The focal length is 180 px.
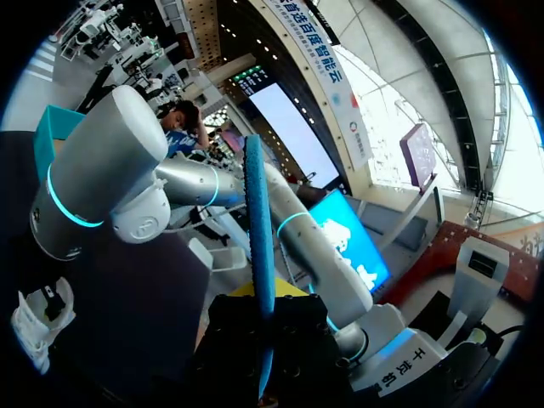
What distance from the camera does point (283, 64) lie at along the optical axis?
18.557 ft

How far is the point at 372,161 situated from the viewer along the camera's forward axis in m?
6.940

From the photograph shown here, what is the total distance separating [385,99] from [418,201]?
5808mm

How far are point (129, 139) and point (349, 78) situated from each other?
8.483 meters

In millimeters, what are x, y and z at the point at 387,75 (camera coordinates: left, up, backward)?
(-4409, 5034, -4291)

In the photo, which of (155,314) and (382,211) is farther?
(382,211)

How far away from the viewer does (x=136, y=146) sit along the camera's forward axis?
10.6 centimetres

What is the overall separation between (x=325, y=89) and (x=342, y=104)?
92.8 cm

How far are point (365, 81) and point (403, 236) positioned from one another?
6.424 m

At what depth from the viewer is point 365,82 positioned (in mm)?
5156

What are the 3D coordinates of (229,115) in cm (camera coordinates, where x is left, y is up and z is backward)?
(181.9, 407.0, -698.4)

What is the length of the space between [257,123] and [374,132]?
16.485 feet

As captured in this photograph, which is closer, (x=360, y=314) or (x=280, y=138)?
(x=360, y=314)

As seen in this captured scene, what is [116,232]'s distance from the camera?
17.5 cm

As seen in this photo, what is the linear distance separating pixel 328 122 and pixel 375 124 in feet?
6.691

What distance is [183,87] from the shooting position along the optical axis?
6058 millimetres

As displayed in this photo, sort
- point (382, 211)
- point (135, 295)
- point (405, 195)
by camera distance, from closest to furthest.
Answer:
point (135, 295) < point (382, 211) < point (405, 195)

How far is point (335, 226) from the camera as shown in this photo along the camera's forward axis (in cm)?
145.9

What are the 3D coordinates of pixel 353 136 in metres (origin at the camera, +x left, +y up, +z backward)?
(-3.477, 3.025, -6.591)

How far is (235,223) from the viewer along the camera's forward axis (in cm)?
242.8

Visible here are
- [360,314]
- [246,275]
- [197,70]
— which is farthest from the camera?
[197,70]

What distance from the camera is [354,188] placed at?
24.042 feet

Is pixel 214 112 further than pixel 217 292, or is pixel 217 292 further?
pixel 214 112
